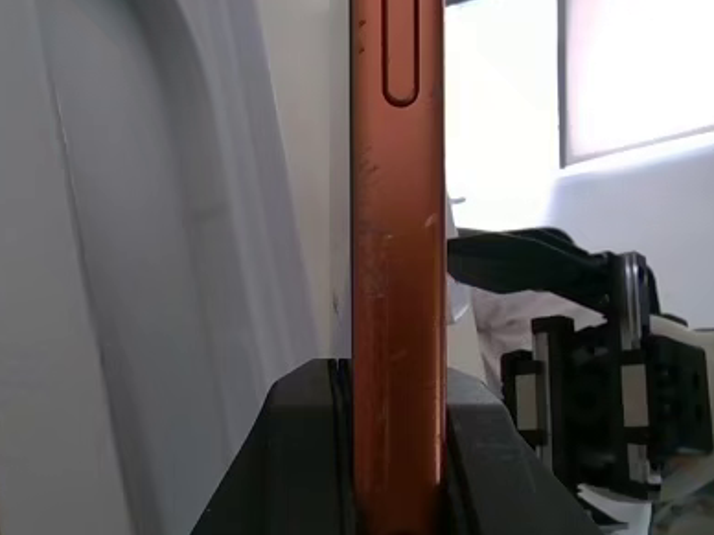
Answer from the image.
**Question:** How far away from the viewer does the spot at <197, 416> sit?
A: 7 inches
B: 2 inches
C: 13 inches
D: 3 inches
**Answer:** A

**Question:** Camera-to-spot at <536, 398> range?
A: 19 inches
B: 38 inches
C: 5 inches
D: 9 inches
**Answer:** D

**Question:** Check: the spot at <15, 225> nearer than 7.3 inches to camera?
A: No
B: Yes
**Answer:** B

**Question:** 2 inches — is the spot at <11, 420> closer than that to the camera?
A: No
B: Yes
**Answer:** A

